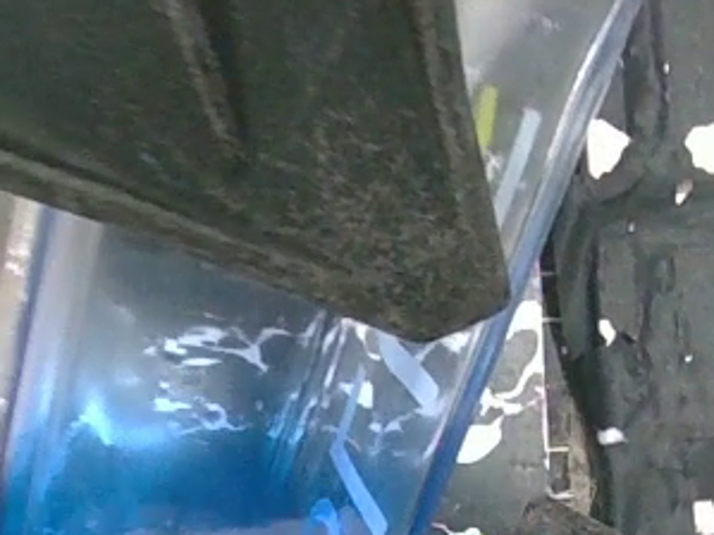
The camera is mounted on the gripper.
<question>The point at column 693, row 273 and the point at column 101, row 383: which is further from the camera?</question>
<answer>point at column 693, row 273</answer>
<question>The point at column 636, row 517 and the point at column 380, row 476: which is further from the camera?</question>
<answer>point at column 636, row 517</answer>
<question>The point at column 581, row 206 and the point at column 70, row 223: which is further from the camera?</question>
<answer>point at column 581, row 206</answer>
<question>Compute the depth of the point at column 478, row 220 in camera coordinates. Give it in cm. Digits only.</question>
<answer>11</answer>
